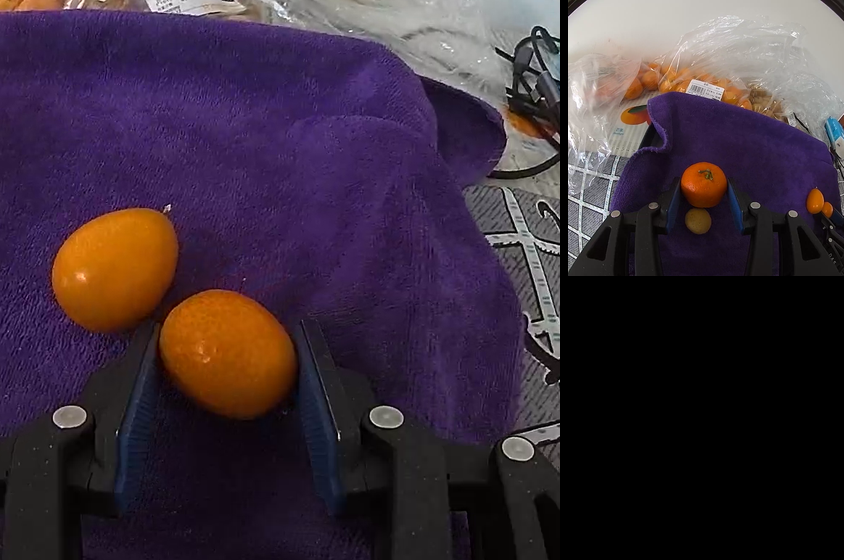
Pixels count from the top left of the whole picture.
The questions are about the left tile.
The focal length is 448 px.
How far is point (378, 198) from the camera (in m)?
0.132
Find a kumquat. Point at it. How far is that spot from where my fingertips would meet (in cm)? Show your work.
Where the fingertips would meet: at (231, 342), depth ≈ 12.9 cm
Kumquat: at (228, 353), depth ≈ 9.9 cm
Forward = object depth - fingertip depth = 9.9 - 12.9 = -3.0 cm
Right of the fingertips ≈ -0.1 cm
Down from the fingertips ≈ -0.6 cm
Distance = √(forward² + right² + down²) = √((-3.0)² + (-0.1)² + (-0.6)²) = 3.1 cm
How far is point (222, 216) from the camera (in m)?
0.157
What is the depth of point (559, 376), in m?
0.112
